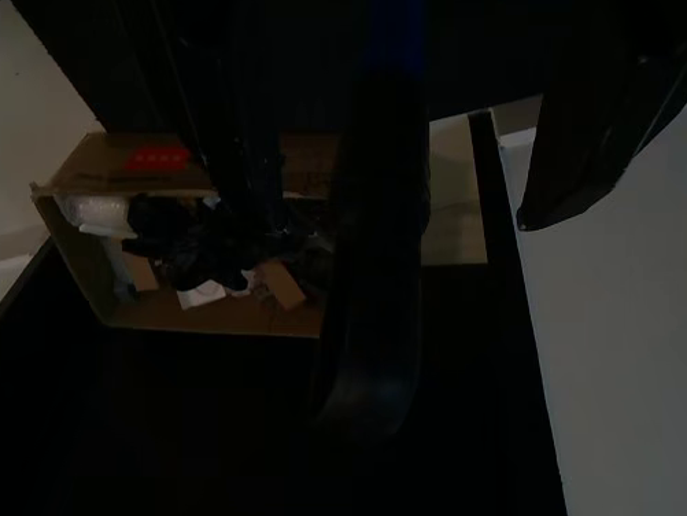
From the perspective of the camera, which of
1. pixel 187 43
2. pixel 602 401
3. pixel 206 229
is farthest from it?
pixel 206 229

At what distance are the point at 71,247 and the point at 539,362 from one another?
0.687m

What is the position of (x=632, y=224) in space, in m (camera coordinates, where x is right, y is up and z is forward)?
(0.294, 0.034, 0.544)

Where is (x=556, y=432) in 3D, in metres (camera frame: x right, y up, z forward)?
(0.168, -0.138, 0.415)

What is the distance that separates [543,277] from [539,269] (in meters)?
0.012

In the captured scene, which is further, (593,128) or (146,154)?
(146,154)

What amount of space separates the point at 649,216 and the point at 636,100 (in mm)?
544

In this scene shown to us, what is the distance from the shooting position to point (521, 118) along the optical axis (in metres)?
0.728

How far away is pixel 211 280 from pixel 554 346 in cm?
51.1

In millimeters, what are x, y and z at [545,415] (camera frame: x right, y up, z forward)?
(162, -127, 425)

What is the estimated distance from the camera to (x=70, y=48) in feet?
2.503

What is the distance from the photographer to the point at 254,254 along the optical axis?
81.8cm

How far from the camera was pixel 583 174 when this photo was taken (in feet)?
0.281

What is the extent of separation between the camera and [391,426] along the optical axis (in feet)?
0.282

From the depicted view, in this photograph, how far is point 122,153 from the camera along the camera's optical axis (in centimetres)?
80.3

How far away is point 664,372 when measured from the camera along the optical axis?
423 millimetres

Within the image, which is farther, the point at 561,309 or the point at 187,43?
the point at 561,309

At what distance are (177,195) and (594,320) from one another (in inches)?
21.30

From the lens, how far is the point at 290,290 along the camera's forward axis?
2.845 ft

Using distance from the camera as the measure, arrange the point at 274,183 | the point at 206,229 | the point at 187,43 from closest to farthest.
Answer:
1. the point at 187,43
2. the point at 274,183
3. the point at 206,229

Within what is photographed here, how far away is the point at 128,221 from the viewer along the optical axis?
2.424 feet

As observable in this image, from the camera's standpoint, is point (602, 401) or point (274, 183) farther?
point (602, 401)
